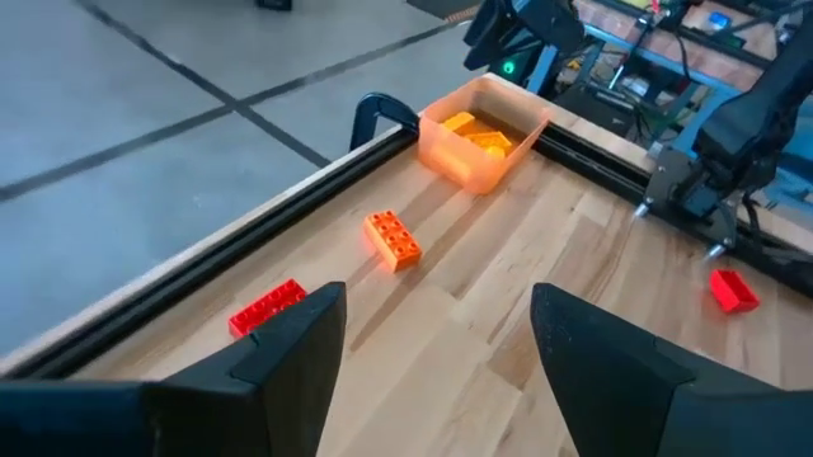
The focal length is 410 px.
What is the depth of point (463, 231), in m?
0.472
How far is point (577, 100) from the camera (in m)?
2.118
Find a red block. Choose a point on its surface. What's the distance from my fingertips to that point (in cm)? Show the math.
Where the fingertips would meet: at (447, 304), depth ~ 11.0 cm
Red block: at (258, 306), depth ~ 33.1 cm
Ahead = object depth - fingertip depth = 33.1 - 11.0 = 22.1 cm
Right of the fingertips ~ -13.2 cm
Down from the fingertips ~ 4.1 cm
Distance = sqrt(ahead**2 + right**2 + down**2) = sqrt(22.1**2 + (-13.2)**2 + 4.1**2) = 26.1 cm
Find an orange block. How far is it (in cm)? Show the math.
Pixel: (388, 234)
Edge pixels: (374, 213), (410, 265)
Size in the image = sqrt((410 - 374)**2 + (265 - 213)**2) = 63 px
Real size ~ 6.8 cm
Distance from the camera = focal length * real size / size in the image = 410 * 6.8 / 63 = 44.3 cm
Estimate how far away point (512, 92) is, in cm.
62.6
